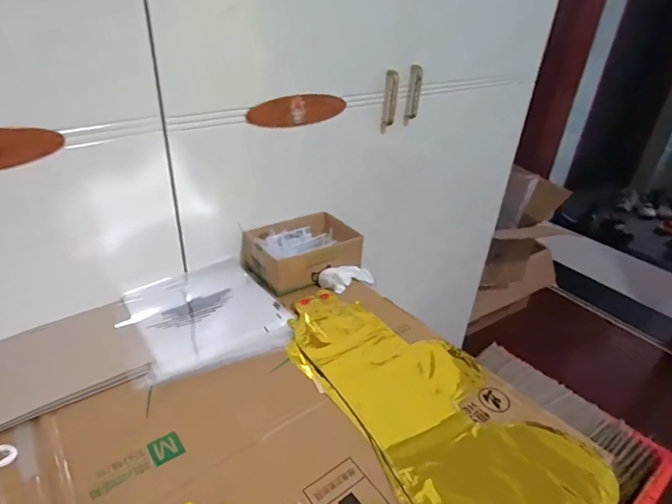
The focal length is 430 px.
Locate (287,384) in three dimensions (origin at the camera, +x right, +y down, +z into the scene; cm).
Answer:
(-6.5, 17.4, 55.9)

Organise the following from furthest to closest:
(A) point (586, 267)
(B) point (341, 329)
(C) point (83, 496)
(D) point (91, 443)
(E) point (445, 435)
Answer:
(A) point (586, 267), (B) point (341, 329), (E) point (445, 435), (D) point (91, 443), (C) point (83, 496)

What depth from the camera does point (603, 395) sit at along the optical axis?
1.76 meters

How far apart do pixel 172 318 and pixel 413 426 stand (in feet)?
1.25

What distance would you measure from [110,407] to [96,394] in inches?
1.08

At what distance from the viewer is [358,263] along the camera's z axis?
2.550ft

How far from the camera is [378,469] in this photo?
468 mm

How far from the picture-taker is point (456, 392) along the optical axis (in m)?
0.56

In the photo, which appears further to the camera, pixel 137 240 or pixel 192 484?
pixel 137 240

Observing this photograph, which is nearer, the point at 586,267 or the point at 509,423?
the point at 509,423

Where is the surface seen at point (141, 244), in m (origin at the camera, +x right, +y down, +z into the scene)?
(-0.319, -0.012, 0.675)

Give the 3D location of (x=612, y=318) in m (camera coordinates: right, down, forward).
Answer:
(1.245, 0.300, 2.044)

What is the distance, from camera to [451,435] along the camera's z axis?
0.52 metres

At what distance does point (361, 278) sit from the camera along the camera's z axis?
792 millimetres

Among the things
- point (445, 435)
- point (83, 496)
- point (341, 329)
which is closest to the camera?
point (83, 496)

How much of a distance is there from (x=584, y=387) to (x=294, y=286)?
167.7 centimetres

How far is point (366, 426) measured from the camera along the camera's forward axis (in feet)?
1.68

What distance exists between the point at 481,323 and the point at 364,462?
1843mm

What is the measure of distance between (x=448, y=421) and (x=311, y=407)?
168mm

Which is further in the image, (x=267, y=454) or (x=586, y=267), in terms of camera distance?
(x=586, y=267)

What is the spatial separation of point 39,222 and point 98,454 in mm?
321

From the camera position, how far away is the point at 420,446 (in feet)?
1.66

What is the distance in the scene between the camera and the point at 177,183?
26.16 inches
